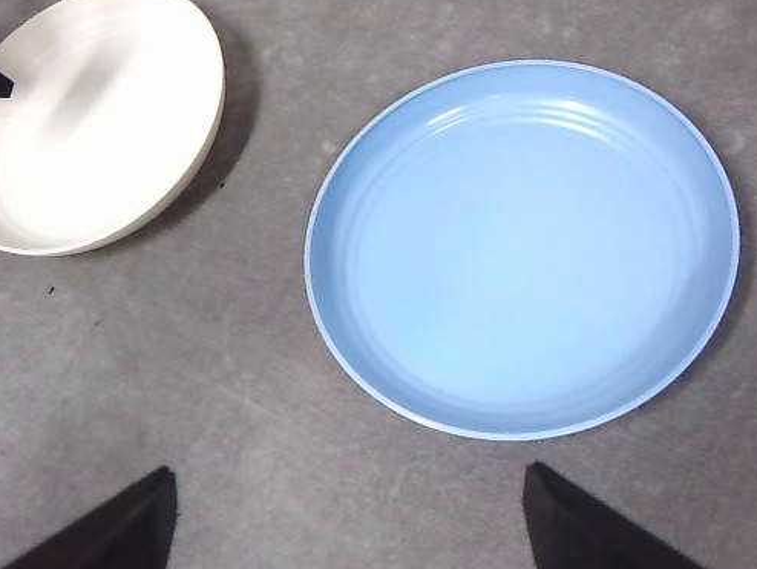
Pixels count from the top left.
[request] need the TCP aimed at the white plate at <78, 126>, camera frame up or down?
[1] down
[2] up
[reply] 2
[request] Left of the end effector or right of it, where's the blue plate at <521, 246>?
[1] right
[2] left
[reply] 1
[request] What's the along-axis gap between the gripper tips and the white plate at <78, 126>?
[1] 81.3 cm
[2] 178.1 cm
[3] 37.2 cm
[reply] 3
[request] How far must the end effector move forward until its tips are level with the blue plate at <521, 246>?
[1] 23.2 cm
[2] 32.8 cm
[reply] 1
